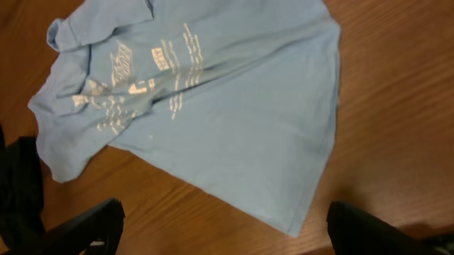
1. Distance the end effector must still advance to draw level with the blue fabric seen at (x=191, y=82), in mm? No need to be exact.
approx. 315 mm
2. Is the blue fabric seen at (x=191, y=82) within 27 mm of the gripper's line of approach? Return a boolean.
false
